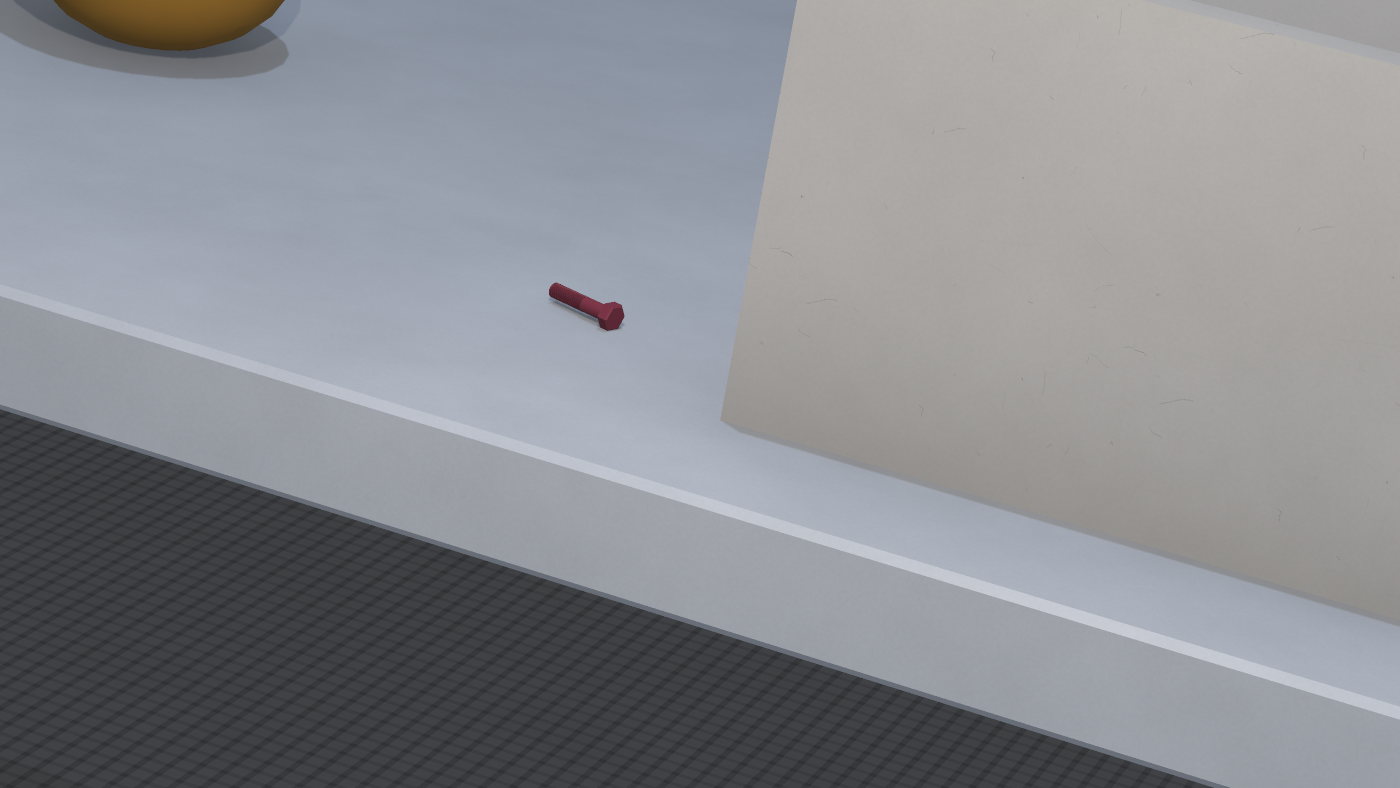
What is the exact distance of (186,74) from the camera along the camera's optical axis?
114.2 cm

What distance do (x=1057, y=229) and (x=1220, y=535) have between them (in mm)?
77

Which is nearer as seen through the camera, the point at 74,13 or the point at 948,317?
the point at 948,317

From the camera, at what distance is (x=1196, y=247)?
2.950ft

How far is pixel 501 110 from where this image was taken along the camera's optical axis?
1.162 m

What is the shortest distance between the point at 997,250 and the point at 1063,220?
1.7cm

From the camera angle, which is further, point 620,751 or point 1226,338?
point 620,751

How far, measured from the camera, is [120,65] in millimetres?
1139

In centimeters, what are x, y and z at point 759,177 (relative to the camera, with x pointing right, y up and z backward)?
(1.6, 6.0, -114.3)

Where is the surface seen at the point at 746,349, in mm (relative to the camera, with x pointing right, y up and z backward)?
(11, 10, -944)

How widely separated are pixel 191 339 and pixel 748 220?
0.209 meters

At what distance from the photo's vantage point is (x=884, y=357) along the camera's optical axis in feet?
3.058

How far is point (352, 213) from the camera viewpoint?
1050mm

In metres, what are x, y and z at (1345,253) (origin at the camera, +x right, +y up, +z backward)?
(0.139, 0.030, -0.888)

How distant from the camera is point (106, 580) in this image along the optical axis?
2.507 m

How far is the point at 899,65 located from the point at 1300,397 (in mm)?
114

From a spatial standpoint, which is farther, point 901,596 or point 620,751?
point 620,751

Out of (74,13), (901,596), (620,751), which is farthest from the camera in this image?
(620,751)

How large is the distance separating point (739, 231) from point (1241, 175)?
0.227 meters

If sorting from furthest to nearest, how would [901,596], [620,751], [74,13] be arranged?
1. [620,751]
2. [74,13]
3. [901,596]

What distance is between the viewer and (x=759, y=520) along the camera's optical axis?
89.8 cm

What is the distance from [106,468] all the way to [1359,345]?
6.109 ft

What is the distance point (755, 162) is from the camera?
3.792 ft
